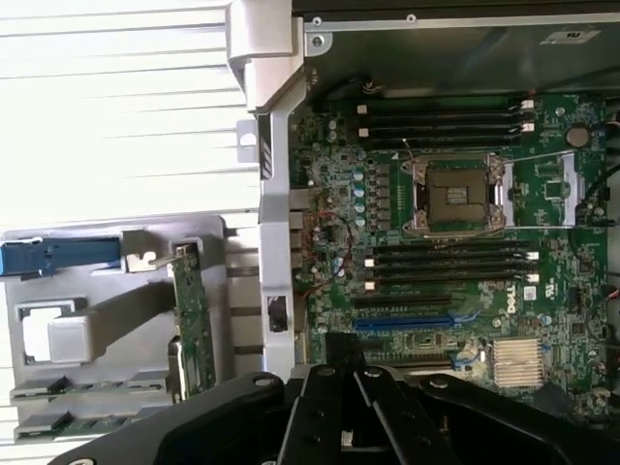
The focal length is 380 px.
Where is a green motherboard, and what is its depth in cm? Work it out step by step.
Location: (457, 197)
Opposite edges: (301, 262), (606, 257)
Apparent size = sqrt((606 - 301)**2 + (262 - 257)**2) = 305 px
Physical size ~ 29.2 cm
Depth = focal length * physical size / apparent size = 380 * 29.2 / 305 = 36.4 cm
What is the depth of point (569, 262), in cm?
36.1
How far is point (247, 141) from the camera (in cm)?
36.8
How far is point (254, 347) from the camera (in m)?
0.38
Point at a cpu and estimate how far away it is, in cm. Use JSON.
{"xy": [37, 334], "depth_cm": 35.1}
